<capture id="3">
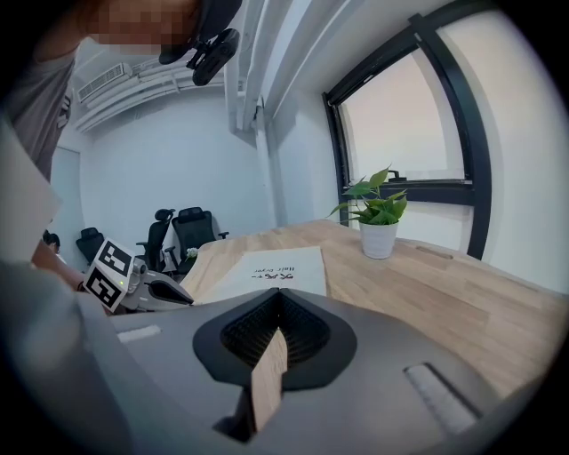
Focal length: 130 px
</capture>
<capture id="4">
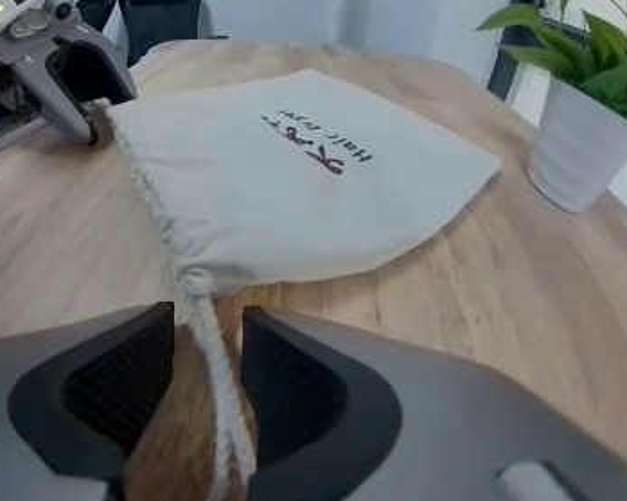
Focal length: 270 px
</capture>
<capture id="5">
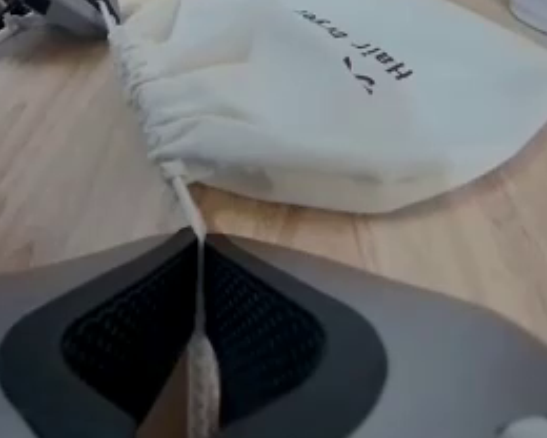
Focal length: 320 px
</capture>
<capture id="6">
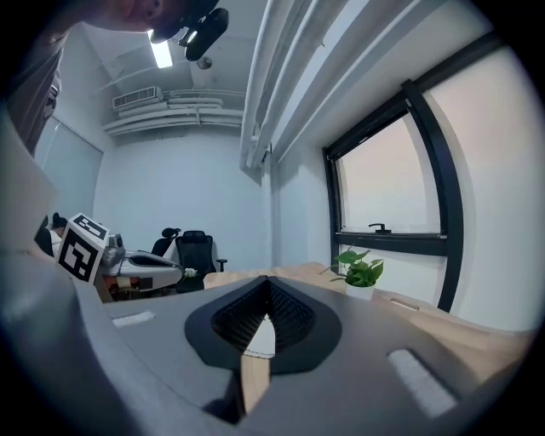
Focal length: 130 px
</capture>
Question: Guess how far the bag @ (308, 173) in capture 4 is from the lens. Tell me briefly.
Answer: The depth of the bag @ (308, 173) in capture 4 is 16.2 cm.

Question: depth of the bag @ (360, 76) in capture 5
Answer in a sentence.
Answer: Judging by eye, the bag @ (360, 76) in capture 5 is 15.5 cm from the camera.

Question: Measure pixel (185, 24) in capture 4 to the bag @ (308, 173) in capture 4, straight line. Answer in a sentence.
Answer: Pixel (185, 24) in capture 4 and the bag @ (308, 173) in capture 4 are 175.8 cm apart.

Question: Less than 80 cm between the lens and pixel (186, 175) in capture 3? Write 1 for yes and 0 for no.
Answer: 0

